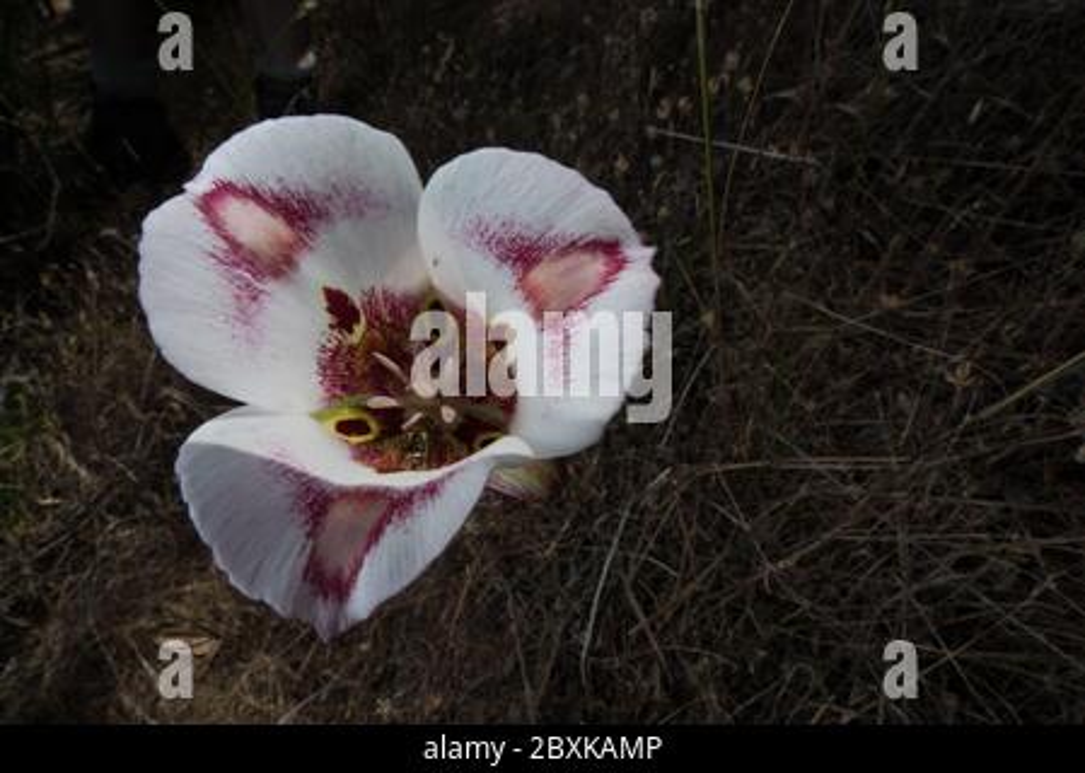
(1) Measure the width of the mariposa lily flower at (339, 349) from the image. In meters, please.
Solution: 0.064 meters
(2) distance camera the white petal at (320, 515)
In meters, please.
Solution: 0.217 meters
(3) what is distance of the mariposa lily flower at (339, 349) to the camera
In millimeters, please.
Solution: 245 millimeters
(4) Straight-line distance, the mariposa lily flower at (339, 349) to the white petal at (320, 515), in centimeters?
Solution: 3.5 centimeters
